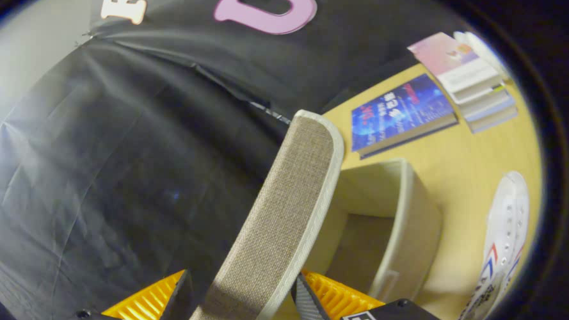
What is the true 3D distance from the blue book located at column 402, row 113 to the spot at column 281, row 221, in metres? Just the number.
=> 0.418
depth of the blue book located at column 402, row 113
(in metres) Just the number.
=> 0.400
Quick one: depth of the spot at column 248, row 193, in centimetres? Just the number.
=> 78.4
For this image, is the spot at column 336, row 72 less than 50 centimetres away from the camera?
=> no
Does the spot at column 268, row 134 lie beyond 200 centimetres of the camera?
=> no
